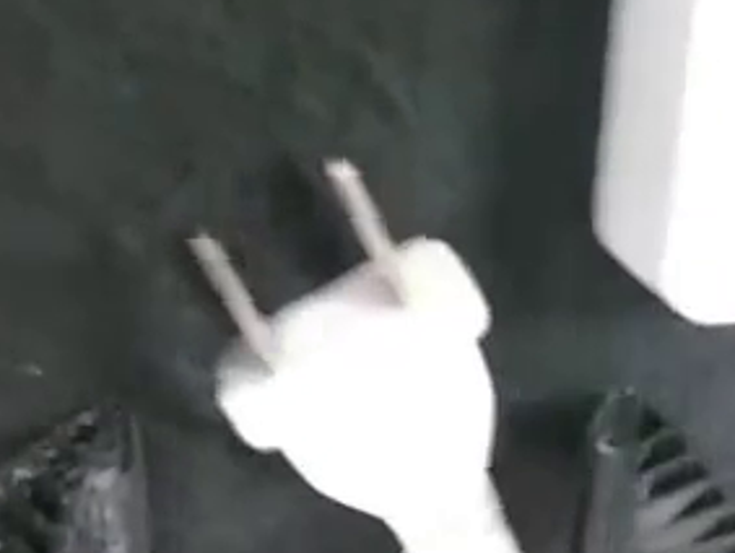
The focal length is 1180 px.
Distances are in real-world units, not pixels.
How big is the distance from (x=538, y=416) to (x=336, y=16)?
46 millimetres

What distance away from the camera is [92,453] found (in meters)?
0.11

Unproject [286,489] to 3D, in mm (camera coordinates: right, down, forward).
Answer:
(-8, 22, 119)

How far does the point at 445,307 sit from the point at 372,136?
0.66 inches

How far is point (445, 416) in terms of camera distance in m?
0.11

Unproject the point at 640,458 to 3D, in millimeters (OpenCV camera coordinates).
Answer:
(24, 16, 109)

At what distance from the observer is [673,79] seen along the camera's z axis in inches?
3.73

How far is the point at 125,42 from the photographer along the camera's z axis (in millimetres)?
99

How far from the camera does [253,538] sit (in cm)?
12.0

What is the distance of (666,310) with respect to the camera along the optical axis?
0.393ft

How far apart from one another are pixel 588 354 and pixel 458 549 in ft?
0.08

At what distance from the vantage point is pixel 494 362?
0.12 m

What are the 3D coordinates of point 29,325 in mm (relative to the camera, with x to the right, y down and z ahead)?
(-31, 5, 107)

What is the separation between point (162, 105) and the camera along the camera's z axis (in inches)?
4.00

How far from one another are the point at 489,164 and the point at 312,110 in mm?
17

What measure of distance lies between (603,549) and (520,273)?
2.6 cm

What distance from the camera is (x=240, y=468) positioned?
117 millimetres
